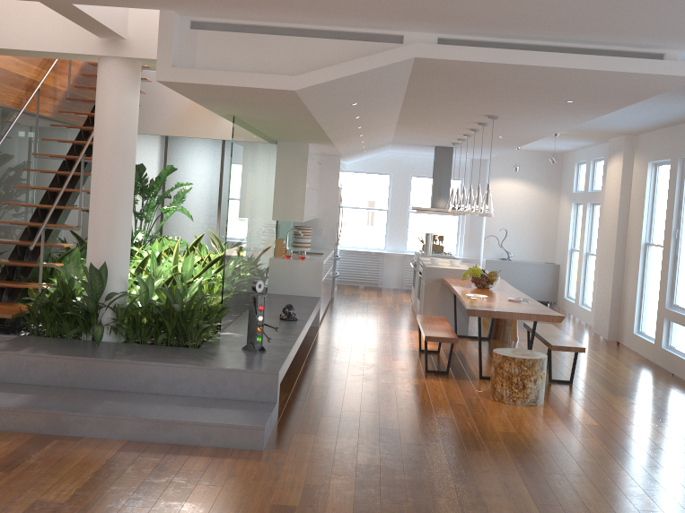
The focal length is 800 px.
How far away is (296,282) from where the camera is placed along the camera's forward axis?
9.92m

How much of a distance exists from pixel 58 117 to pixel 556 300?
884 centimetres

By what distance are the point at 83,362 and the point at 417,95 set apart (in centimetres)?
338

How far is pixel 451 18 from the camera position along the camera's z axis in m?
4.59

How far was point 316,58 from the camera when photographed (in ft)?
16.7

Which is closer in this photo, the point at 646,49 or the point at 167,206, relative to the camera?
the point at 646,49

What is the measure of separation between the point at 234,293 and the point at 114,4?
11.0ft

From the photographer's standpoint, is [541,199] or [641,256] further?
[541,199]

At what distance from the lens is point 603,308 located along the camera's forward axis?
10714 millimetres

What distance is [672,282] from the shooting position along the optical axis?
8.78 metres

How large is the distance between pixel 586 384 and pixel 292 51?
4497 mm

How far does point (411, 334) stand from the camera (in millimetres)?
9814

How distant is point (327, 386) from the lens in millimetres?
6866

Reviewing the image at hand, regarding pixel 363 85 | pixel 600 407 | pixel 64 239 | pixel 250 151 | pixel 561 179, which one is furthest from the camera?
pixel 561 179

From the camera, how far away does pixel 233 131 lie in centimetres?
692

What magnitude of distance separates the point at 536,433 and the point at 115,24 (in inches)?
169

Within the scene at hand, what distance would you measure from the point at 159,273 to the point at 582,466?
398 cm

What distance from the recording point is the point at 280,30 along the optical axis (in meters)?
5.11

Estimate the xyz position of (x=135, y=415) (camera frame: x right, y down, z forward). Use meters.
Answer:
(-1.31, 1.00, 5.09)

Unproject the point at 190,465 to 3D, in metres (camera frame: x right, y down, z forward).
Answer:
(-0.88, 1.22, 4.69)

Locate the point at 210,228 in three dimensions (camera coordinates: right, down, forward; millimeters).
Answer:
(-1746, -376, 10592)

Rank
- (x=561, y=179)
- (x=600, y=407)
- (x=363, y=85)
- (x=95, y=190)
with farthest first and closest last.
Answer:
1. (x=561, y=179)
2. (x=600, y=407)
3. (x=95, y=190)
4. (x=363, y=85)
